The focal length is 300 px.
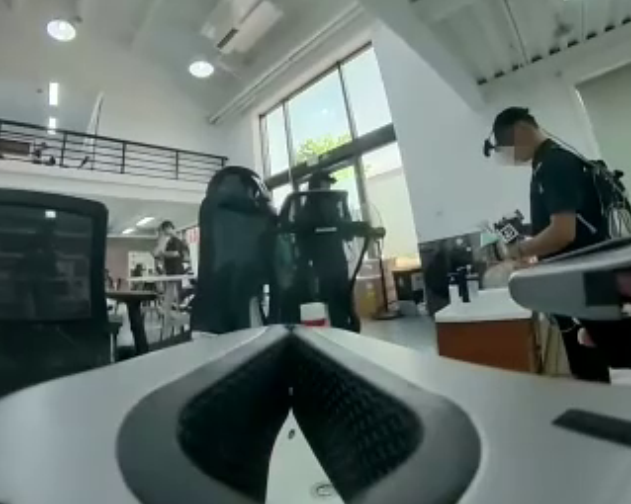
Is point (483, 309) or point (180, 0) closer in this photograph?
point (483, 309)

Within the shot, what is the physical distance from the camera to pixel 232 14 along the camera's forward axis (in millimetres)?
3482

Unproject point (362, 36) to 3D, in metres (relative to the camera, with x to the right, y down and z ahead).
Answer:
(0.789, -3.153, 3.705)

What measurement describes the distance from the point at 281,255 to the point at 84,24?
5890 millimetres

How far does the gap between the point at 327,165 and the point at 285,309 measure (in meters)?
3.78

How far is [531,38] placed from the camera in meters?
2.16

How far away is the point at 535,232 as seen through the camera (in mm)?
1205

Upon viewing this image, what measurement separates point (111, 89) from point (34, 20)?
6.379 feet

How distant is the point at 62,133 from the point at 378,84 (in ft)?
17.16

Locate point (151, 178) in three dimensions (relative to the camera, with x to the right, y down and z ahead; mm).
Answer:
(-2790, -1155, 4529)

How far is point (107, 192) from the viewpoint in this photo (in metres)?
4.14

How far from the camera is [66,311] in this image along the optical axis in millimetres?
652

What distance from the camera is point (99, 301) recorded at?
704 mm

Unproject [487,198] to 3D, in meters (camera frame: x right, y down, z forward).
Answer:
(1.995, -0.539, 3.232)

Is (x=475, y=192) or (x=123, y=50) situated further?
(x=123, y=50)

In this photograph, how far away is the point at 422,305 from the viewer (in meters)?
3.71

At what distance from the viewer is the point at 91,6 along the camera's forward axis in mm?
3062

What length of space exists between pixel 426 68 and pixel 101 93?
5.32m

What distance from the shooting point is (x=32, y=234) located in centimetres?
54.0

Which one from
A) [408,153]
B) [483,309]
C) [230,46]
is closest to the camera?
[483,309]

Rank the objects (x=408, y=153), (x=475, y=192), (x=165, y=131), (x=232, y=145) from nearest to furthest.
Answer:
(x=475, y=192)
(x=408, y=153)
(x=165, y=131)
(x=232, y=145)

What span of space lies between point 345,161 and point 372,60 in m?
1.64
